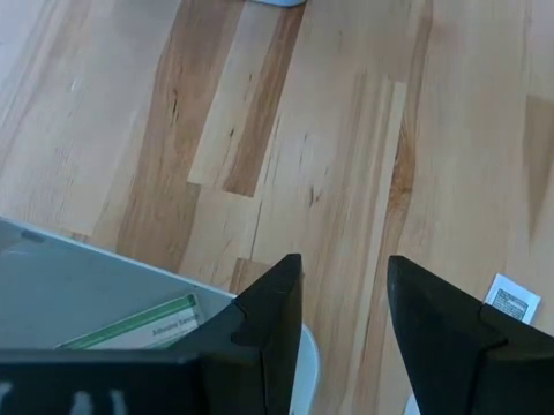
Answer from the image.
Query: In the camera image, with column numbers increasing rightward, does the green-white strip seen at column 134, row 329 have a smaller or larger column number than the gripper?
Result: Smaller
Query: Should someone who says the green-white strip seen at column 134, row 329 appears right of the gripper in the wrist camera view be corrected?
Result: Yes
